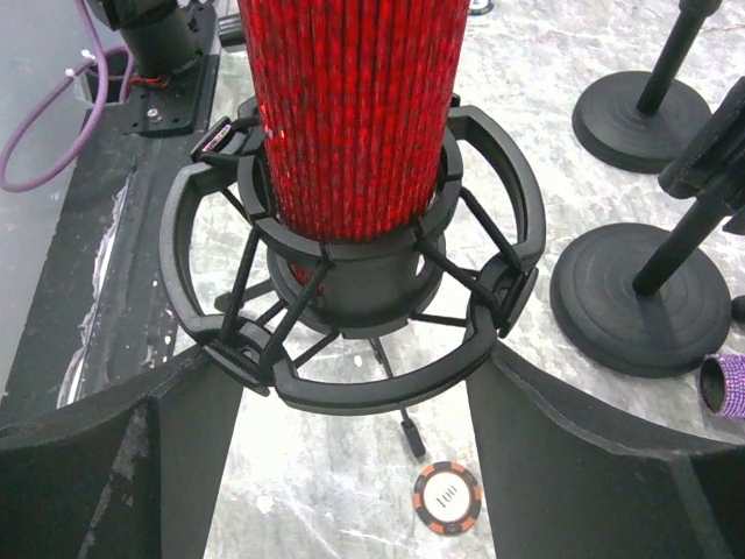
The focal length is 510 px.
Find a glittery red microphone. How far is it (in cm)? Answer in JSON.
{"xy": [353, 58], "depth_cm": 7.5}
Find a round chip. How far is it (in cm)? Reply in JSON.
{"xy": [446, 488], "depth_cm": 30.0}
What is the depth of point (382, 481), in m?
0.31
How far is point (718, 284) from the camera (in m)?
0.33
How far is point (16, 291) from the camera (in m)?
0.40
